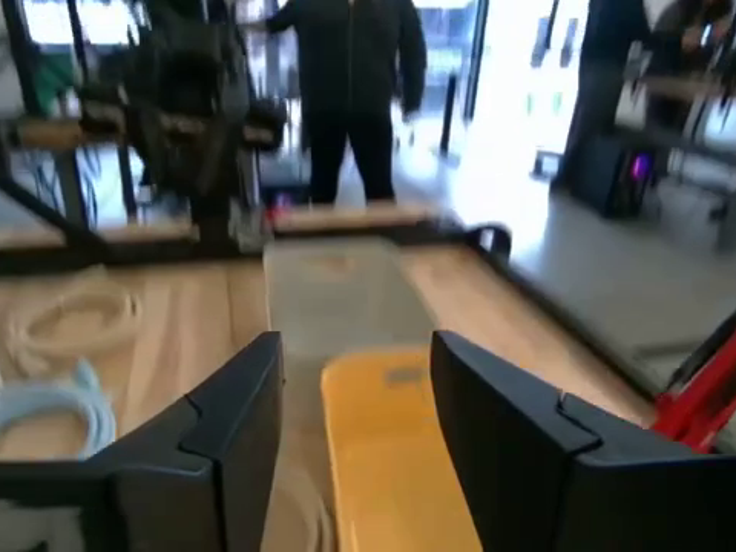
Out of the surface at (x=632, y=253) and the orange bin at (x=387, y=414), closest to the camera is the orange bin at (x=387, y=414).
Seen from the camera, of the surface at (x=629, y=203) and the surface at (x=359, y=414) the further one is the surface at (x=629, y=203).
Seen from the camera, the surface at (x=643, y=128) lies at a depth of 10.8 ft.
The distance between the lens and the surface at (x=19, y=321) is 1.6 ft.
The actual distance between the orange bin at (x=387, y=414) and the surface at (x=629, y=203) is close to 11.2 ft.
